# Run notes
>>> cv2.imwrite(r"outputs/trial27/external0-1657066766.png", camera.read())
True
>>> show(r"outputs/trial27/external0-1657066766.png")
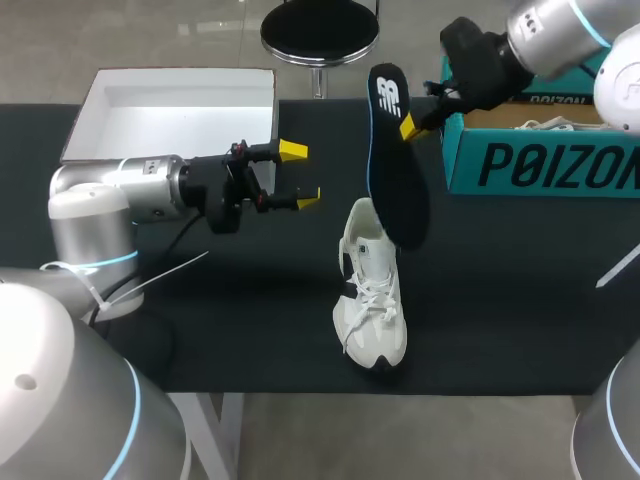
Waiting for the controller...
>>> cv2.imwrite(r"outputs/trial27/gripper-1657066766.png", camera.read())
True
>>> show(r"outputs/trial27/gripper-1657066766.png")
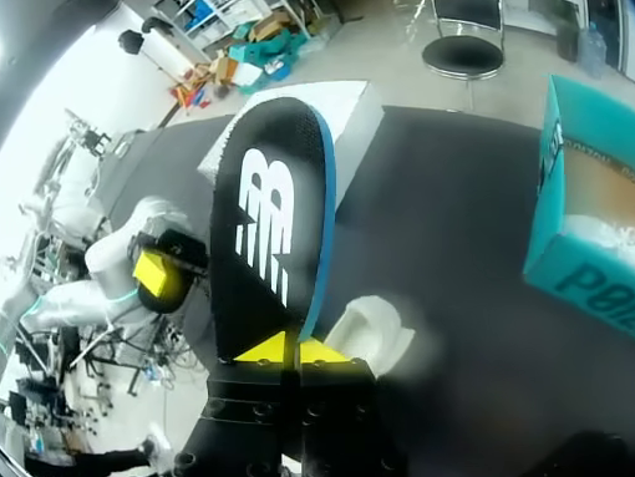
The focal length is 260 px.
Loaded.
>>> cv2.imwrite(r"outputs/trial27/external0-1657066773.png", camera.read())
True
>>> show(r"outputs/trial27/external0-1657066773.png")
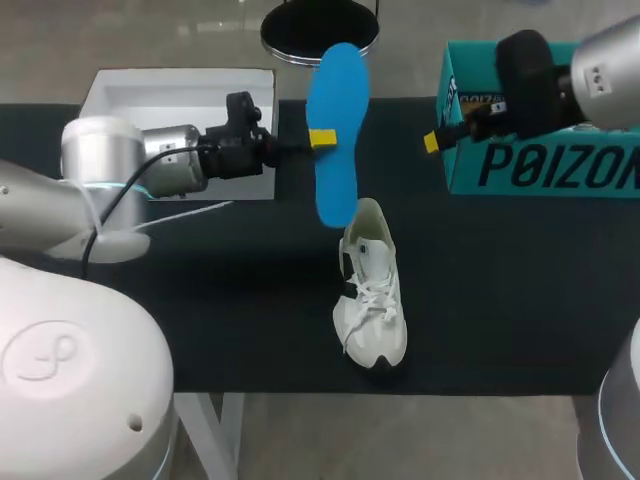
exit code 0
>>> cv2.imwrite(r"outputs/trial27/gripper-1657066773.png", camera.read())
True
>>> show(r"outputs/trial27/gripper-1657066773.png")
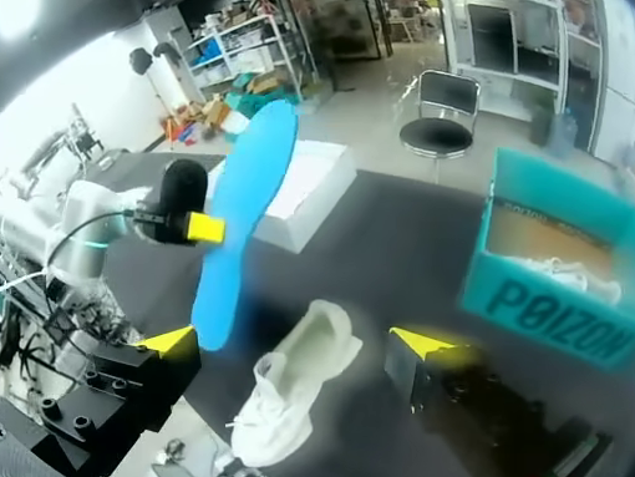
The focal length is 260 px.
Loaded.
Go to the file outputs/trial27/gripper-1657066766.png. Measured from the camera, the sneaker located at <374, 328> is 0.27 m away.
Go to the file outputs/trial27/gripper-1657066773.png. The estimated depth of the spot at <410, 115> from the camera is 2.44 m.
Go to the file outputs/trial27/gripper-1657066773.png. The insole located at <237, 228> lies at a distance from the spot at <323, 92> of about 3.52 m.
